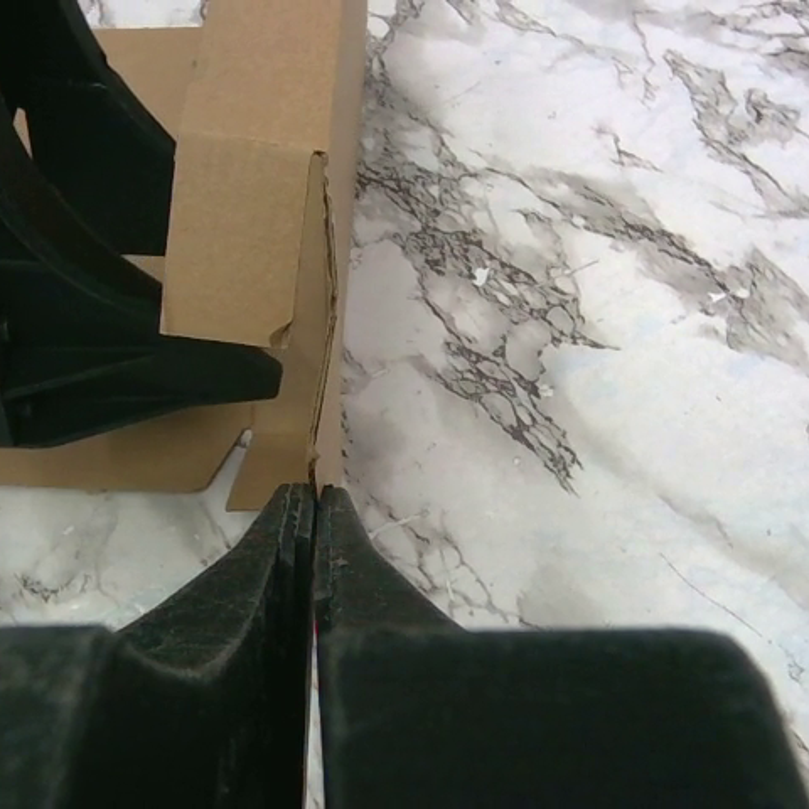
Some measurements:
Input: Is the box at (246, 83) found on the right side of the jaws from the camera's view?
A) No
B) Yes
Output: A
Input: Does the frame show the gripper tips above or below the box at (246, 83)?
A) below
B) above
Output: A
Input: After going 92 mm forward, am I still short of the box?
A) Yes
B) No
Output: B
